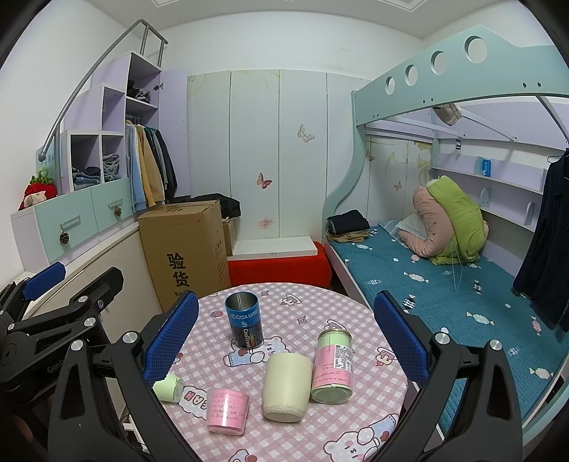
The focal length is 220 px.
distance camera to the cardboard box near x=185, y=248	1.12 metres
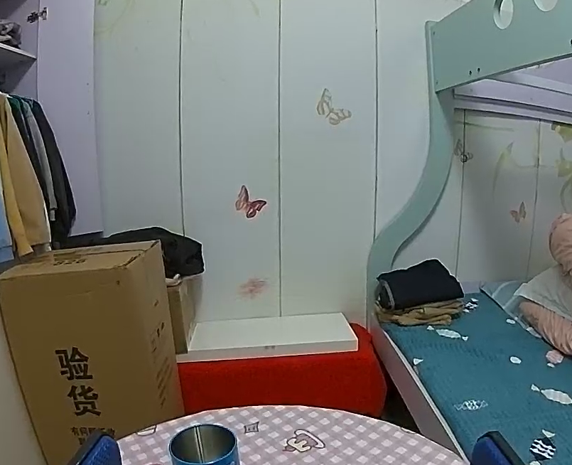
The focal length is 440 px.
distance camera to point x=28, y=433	1.11 metres
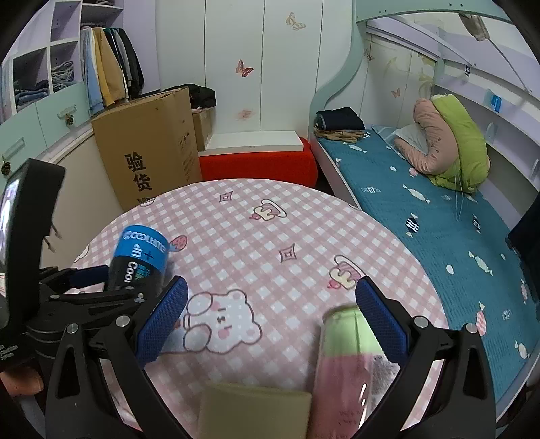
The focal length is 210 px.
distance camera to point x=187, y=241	0.28 metres
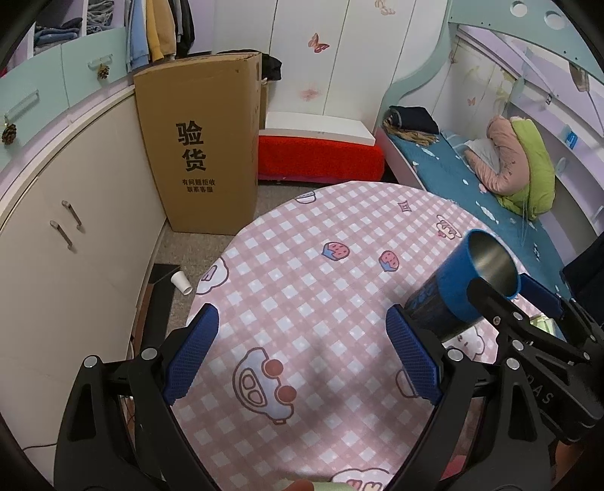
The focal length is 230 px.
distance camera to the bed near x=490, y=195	1.03 metres
